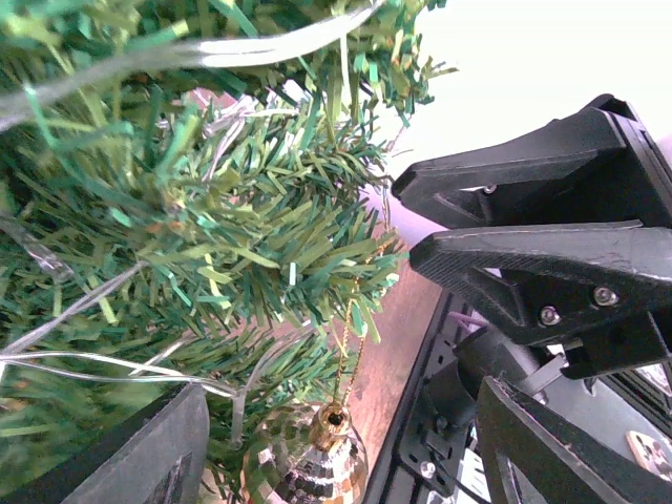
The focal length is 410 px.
<question>Give me the range from the camera to the spot at (617, 427).</question>
<answer>Roughly 645 mm.</answer>
<question>The spot at (589, 116) or the spot at (530, 218): which one is farther away from the camera?</question>
<answer>The spot at (530, 218), by depth.</answer>
<question>How far from the camera would you say the spot at (533, 410) is?</question>
<answer>The depth is 75 mm.</answer>
